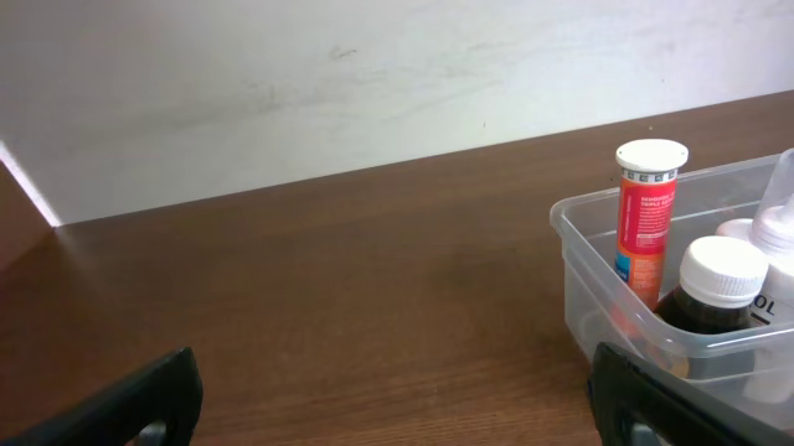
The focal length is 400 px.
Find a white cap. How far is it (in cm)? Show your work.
Location: (723, 264)
Edges: (711, 305), (733, 238)
Apparent span = √((733 − 711)² + (305 − 238)²) = 71 px
Actual span ≈ 3.3 cm
Distance from the camera = focal length × actual span ÷ apparent span = 400 × 3.3 ÷ 71 = 18.6 cm
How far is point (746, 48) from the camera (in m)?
0.56
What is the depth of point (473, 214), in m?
0.46
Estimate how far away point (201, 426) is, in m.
0.29
